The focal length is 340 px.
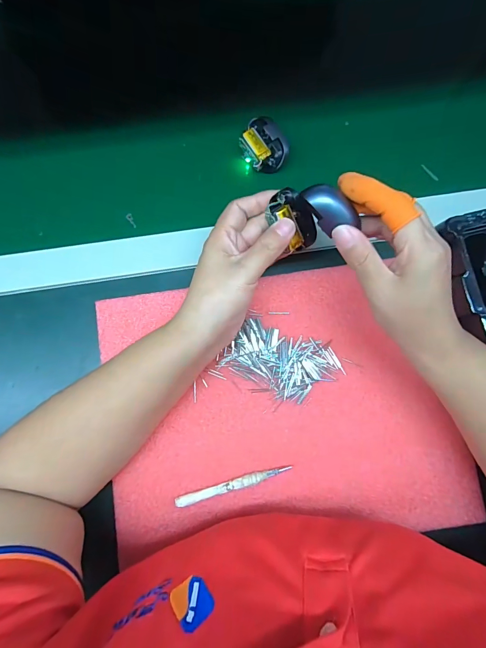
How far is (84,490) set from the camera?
0.957 feet

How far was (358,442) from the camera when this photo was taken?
1.079 feet

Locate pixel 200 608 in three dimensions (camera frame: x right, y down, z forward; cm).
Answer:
(-2.5, 17.2, 20.6)

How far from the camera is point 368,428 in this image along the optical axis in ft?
1.085

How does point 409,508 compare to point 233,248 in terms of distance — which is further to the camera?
point 409,508

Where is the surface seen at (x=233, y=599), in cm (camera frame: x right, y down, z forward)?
(-0.6, 17.3, 21.4)

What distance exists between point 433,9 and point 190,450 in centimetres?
71.6

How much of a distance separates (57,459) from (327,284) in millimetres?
286

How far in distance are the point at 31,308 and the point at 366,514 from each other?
39.7 centimetres

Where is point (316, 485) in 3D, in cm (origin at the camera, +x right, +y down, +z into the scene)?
(7.0, 15.4, 32.5)

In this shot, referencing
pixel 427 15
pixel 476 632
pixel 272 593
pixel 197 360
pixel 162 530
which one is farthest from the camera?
pixel 427 15

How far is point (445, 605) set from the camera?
0.198 m

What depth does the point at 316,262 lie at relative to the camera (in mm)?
347

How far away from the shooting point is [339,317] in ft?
1.131

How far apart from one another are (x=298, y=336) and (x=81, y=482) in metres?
0.233

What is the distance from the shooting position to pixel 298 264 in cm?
34.9

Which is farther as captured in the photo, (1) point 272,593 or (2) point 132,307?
(2) point 132,307

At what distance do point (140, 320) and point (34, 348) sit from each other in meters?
0.120

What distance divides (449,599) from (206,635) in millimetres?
143

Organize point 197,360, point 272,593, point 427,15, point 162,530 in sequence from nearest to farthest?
point 272,593
point 197,360
point 162,530
point 427,15

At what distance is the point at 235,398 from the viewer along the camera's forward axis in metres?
0.334

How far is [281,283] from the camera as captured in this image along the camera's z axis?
13.74 inches

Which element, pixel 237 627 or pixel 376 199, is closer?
pixel 237 627
